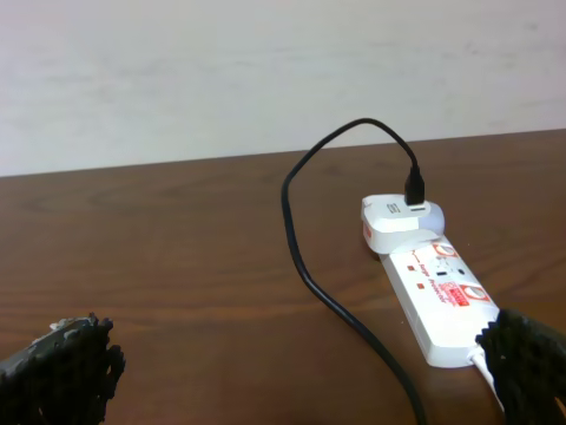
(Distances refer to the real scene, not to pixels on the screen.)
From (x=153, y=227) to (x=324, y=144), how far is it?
0.297 metres

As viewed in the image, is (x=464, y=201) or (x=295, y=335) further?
(x=464, y=201)

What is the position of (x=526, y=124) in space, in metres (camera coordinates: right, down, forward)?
(0.406, -0.147, 0.626)

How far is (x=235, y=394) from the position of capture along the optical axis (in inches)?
10.40

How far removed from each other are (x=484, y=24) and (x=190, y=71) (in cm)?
42.9

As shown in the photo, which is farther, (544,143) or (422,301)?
(544,143)

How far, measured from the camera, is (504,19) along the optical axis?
0.540 metres

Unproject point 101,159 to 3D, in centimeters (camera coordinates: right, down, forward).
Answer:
(-28.8, -8.4, 61.2)

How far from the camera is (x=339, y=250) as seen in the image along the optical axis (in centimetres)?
38.7

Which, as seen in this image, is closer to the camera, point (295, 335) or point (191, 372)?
point (191, 372)

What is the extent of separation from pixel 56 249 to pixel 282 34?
0.400 m

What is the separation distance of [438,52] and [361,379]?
49.1 cm

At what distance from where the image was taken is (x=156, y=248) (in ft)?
1.374

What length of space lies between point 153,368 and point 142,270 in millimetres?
124

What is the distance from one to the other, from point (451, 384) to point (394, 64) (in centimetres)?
45.9

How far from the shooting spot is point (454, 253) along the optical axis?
0.339 metres

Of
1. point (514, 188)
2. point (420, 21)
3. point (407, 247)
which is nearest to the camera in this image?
point (407, 247)

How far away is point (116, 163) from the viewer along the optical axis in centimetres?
61.8

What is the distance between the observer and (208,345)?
0.990ft

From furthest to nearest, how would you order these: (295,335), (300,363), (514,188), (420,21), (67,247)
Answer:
(420,21), (514,188), (67,247), (295,335), (300,363)

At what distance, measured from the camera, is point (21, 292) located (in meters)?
0.374

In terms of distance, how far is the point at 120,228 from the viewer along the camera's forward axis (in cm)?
46.1

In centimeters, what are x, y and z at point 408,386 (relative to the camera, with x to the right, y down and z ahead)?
(8.4, 11.7, 25.5)
